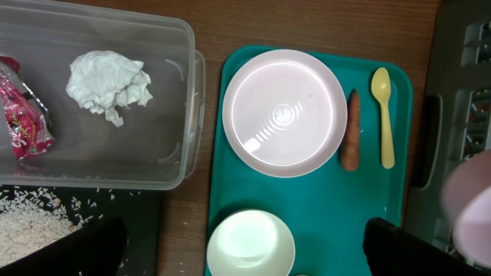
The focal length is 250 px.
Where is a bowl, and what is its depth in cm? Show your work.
Position in the image: (251, 244)
Edge pixels: (209, 243), (294, 243)
Span in the image = 294 - 209 = 85 px
Actual span ≈ 11.9 cm
Depth = focal length × actual span / span in the image = 250 × 11.9 / 85 = 35.0 cm
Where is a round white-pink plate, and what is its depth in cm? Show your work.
Position in the image: (285, 112)
Edge pixels: (285, 50), (285, 176)
Span in the image = 176 - 50 = 126 px
Actual span ≈ 18.8 cm
Depth = focal length × actual span / span in the image = 250 × 18.8 / 126 = 37.3 cm
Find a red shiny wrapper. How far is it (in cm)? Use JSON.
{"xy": [31, 138], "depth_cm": 31.2}
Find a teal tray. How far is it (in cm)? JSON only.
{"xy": [326, 202], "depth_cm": 39.5}
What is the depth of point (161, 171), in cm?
35.8
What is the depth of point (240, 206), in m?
0.379
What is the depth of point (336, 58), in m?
0.381
